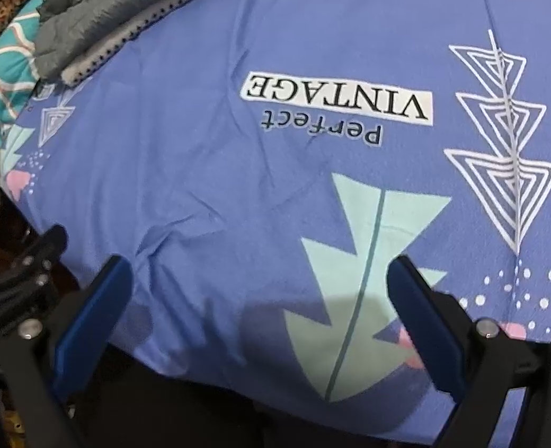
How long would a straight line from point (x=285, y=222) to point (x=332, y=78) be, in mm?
137 mm
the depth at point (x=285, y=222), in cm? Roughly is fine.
23 cm
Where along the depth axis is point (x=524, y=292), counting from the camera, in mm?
163 mm
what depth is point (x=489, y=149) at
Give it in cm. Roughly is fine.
20 cm
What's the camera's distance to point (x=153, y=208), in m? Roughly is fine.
0.25 m
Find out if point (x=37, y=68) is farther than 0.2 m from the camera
yes
